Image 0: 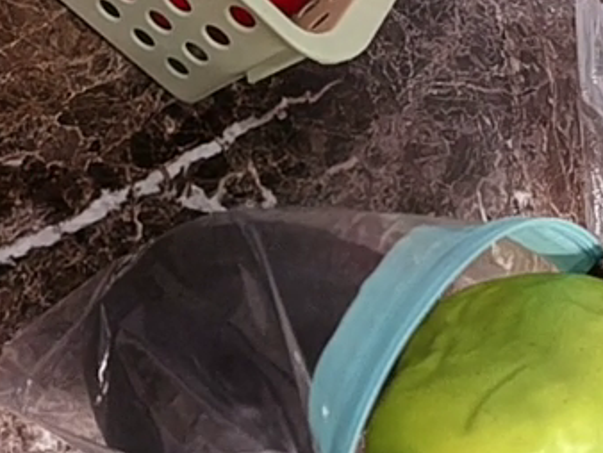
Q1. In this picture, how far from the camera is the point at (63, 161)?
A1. 19.1 centimeters.

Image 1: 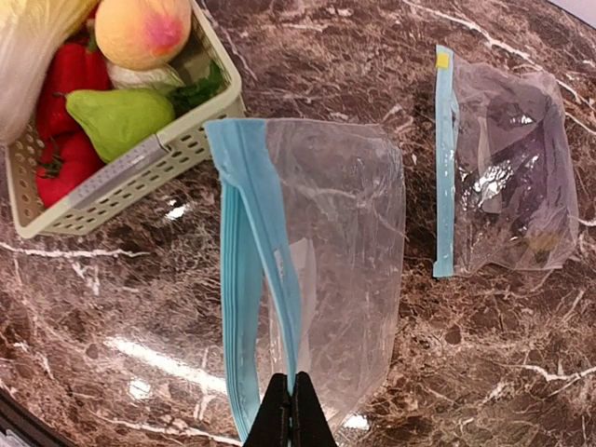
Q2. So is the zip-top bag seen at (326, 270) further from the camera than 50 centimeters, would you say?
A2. No.

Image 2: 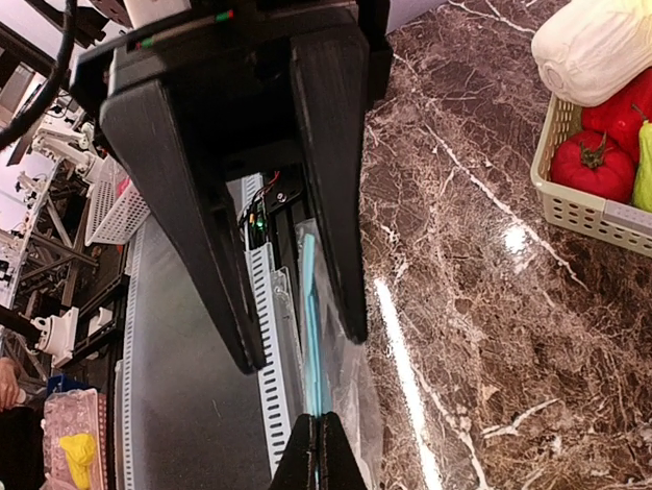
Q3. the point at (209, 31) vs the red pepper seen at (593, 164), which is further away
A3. My answer is the red pepper seen at (593, 164).

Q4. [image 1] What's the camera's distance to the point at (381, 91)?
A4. Roughly 26.7 centimeters from the viewpoint.

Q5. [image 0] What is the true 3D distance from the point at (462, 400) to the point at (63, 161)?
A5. Roughly 15.1 centimeters.

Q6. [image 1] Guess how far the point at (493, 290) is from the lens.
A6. The camera is 23.4 centimeters from the point at (493, 290).

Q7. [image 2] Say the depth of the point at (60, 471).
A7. Somewhere near 53.2 centimeters.

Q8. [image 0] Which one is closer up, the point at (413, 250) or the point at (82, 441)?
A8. The point at (413, 250) is in front.

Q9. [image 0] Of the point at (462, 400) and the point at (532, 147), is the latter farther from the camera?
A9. Yes.

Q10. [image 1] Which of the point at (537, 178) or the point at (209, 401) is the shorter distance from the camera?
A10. The point at (537, 178) is nearer the lens.

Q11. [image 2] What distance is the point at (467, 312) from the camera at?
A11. The camera is 31.2 centimeters from the point at (467, 312).

